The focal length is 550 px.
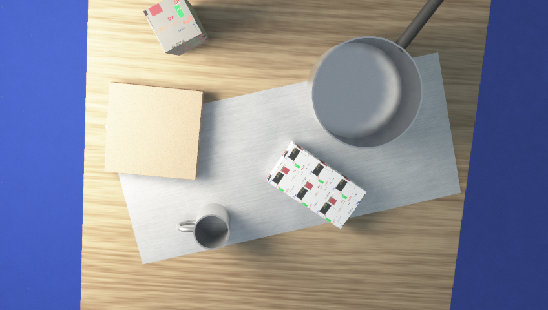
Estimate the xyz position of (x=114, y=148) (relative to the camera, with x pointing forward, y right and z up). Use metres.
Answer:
(1.054, -0.306, 0.012)

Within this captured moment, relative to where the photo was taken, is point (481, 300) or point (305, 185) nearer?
point (305, 185)

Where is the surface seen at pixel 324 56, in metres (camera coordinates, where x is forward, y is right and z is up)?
(0.999, 0.091, 0.179)

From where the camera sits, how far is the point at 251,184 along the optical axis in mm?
1112

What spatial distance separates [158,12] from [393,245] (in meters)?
0.66

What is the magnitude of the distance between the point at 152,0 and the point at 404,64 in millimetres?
491

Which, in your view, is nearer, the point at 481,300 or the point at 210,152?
the point at 210,152

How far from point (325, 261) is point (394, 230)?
0.16 meters

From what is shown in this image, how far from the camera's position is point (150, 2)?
3.437 ft

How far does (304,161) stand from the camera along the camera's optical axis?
1071 millimetres

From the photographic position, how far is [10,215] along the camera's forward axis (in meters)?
1.81

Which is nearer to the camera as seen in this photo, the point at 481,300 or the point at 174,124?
the point at 174,124

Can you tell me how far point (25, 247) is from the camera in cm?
183.1

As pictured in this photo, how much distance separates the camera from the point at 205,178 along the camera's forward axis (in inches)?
43.51

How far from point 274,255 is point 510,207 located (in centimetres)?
111.6

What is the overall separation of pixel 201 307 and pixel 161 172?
303mm

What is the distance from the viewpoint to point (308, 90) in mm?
1040

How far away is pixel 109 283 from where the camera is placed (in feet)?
3.71

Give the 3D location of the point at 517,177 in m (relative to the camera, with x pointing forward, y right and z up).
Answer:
(1.886, 0.832, -0.076)

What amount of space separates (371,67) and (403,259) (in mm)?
407

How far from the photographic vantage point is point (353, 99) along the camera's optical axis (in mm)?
1092
